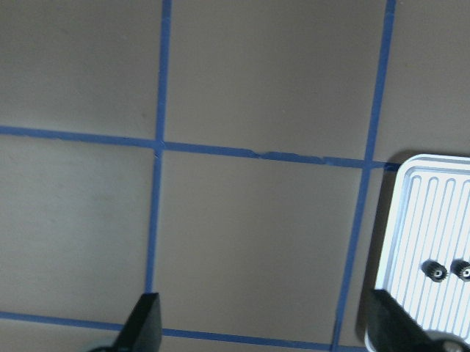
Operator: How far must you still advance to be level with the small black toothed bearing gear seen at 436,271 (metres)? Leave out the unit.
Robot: 0.242
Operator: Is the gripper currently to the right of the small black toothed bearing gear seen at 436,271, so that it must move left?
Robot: No
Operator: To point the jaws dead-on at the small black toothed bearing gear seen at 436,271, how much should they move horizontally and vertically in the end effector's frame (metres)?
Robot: 0.228 right; 0.085 down
